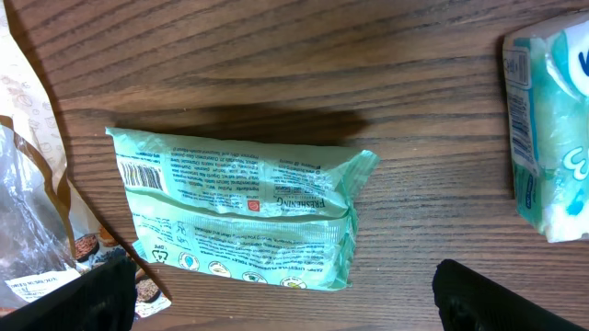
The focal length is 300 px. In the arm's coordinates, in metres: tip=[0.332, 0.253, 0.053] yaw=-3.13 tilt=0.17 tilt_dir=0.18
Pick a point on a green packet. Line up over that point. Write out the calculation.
Green packet: pixel (242, 203)
Where the gripper would land: (306, 210)
Gap right in the image ≈ -0.027 m
Gap up in the image ≈ 0.000 m
Image right, in the arm's axes = (cos(yaw), sin(yaw)) = (cos(-3.13), sin(-3.13)) = (-1.000, -0.012)
Image up, in the arm's axes = (-sin(yaw), cos(yaw)) = (0.012, -1.000)
Move = gap right × image right + gap up × image up = -0.027 × (-1.000, -0.012) + 0.000 × (0.012, -1.000) = (0.027, 0.000) m
Target = tip + move = (0.332, 0.253) + (0.027, 0.000) = (0.359, 0.253) m
Distance to move = √(0.027² + 0.000²) = 0.027 m
Lined up before moving (within 0.02 m)? 0.027 ≥ 0.02, so no
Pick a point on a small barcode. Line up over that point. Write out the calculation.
Small barcode: pixel (140, 174)
Where the gripper would land: (306, 210)
Gap right in the image ≈ -0.080 m
Gap up in the image ≈ 0.006 m
Image right, in the arm's axes = (cos(yaw), sin(yaw)) = (cos(-3.13), sin(-3.13)) = (-1.000, -0.012)
Image up, in the arm's axes = (-sin(yaw), cos(yaw)) = (0.012, -1.000)
Move = gap right × image right + gap up × image up = -0.080 × (-1.000, -0.012) + 0.006 × (0.012, -1.000) = (0.080, -0.005) m
Target = tip + move = (0.332, 0.253) + (0.080, -0.005) = (0.412, 0.248) m
Distance to move = √(0.080² + (-0.005)²) = 0.080 m
Lined up before moving (within 0.02 m)? 0.080 ≥ 0.02, so no
